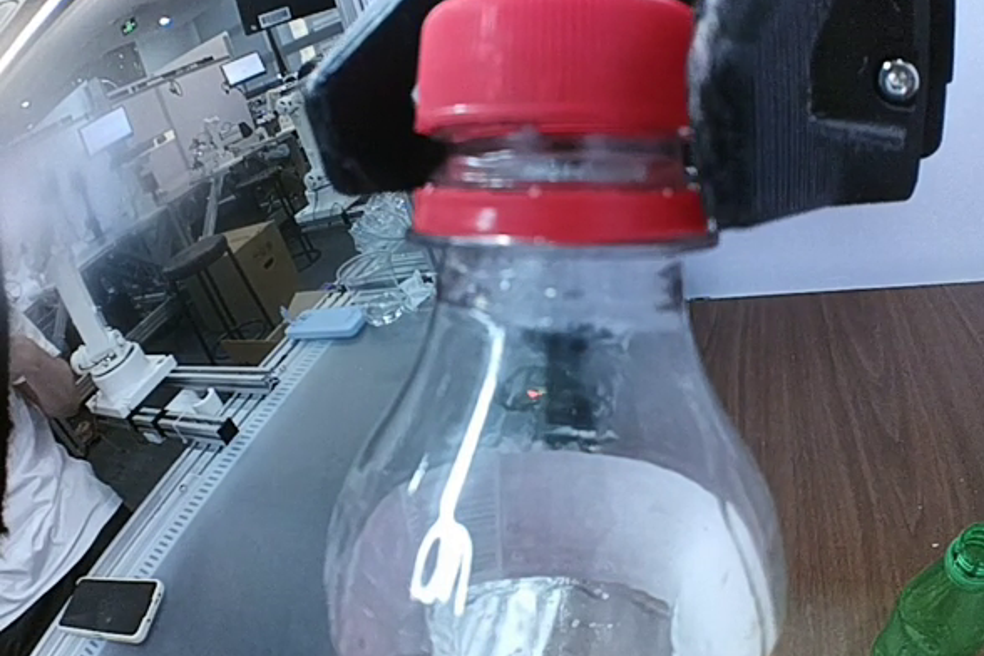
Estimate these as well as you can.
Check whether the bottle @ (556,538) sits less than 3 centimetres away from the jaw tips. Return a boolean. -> False
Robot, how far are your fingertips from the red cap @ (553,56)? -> The gap is 3.5 inches.
